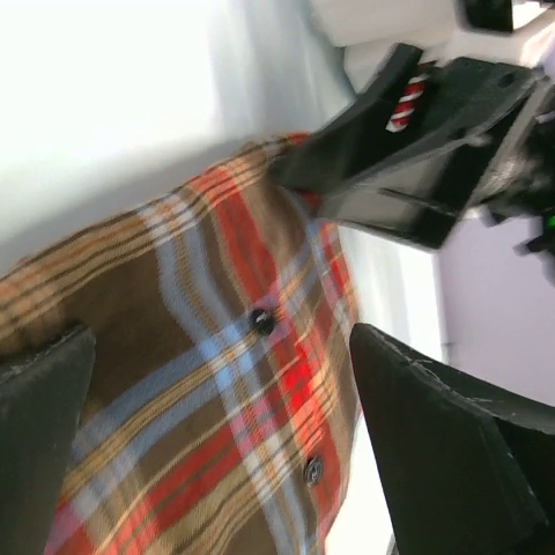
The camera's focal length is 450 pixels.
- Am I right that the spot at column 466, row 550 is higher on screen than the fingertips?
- No.
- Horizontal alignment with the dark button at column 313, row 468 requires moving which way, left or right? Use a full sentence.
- In the photo, the dark button at column 313, row 468 is found to the right of the gripper.
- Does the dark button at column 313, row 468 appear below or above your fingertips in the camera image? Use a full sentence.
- In the camera image, the dark button at column 313, row 468 is below the fingertips.
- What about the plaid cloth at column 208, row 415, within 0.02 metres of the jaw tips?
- no
